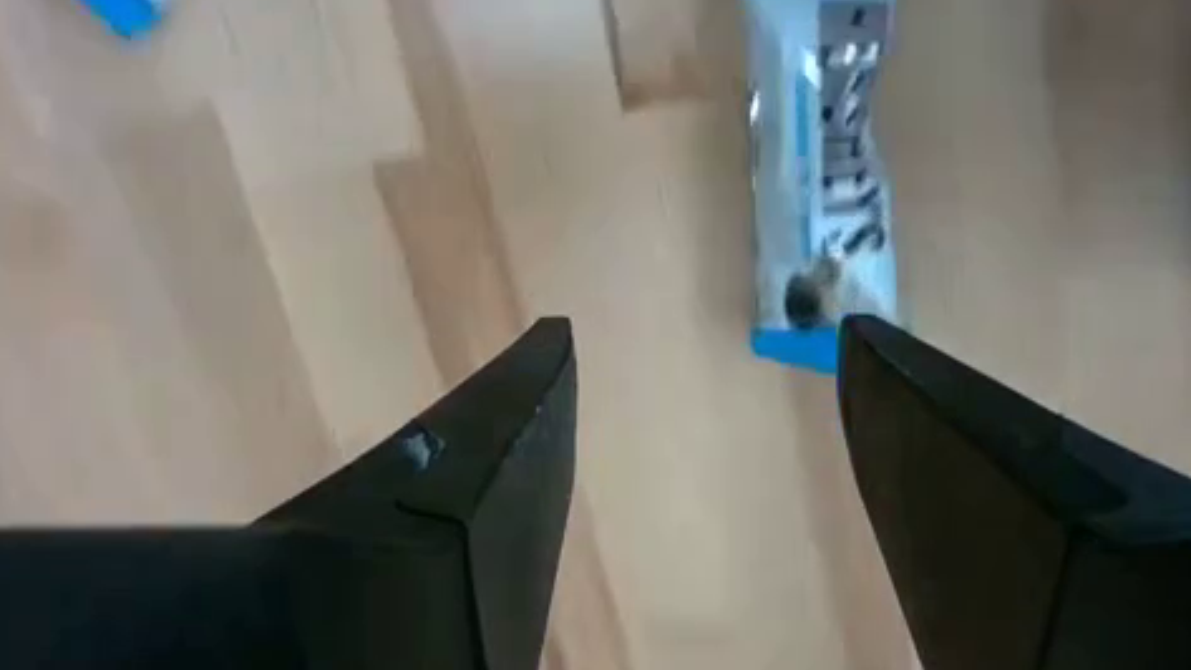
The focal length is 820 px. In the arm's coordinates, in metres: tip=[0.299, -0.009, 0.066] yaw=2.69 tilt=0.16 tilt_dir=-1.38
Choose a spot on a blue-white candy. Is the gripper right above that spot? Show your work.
Blue-white candy: pixel (824, 152)
Going straight down, the gripper lands at: (733, 235)
Offset right in the image ≈ 0.017 m
Offset up in the image ≈ 0.020 m
Image right, in the arm's axes = (cos(yaw), sin(yaw)) = (cos(2.69), sin(2.69)) = (-0.900, 0.436)
Image up, in the arm's axes = (-sin(yaw), cos(yaw)) = (-0.436, -0.900)
Move = offset right × image right + offset up × image up = 0.017 × (-0.900, 0.436) + 0.020 × (-0.436, -0.900) = (-0.024, -0.011) m
New position = tip + move = (0.299, -0.009) + (-0.024, -0.011) = (0.275, -0.020) m
Length of the move = √((-0.024)² + (-0.011)²) = 0.026 m
Lined up (within 0.02 m)? 0.026 ≥ 0.02, so no
